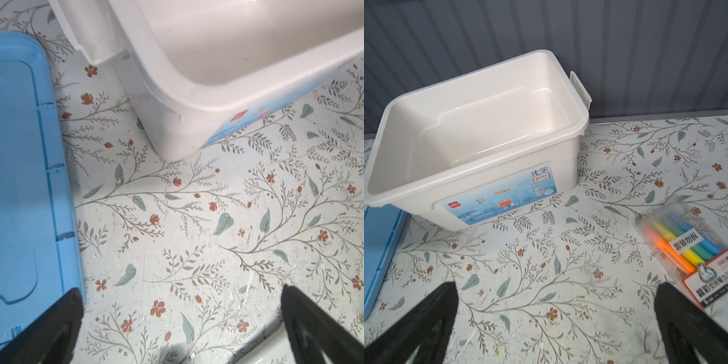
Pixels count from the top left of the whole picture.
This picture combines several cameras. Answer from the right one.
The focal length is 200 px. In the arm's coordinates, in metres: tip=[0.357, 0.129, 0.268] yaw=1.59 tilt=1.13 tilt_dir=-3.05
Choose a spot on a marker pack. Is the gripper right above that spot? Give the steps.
Marker pack: pixel (685, 249)
Where the gripper would land: (580, 327)
Gap right in the picture ≈ 0.169 m
Gap up in the picture ≈ 0.089 m
Picture right, in the arm's axes = (cos(yaw), sin(yaw)) = (cos(1.59), sin(1.59)) = (-0.019, 1.000)
Picture up, in the arm's axes = (-sin(yaw), cos(yaw)) = (-1.000, -0.019)
Move = gap right × picture right + gap up × picture up = 0.169 × (-0.019, 1.000) + 0.089 × (-1.000, -0.019) = (-0.092, 0.167) m
New position = tip + move = (0.357, 0.129) + (-0.092, 0.167) = (0.265, 0.296) m
Distance to move = √((-0.092)² + 0.167²) = 0.191 m
Lined up (within 0.02 m)? 0.191 ≥ 0.02, so no
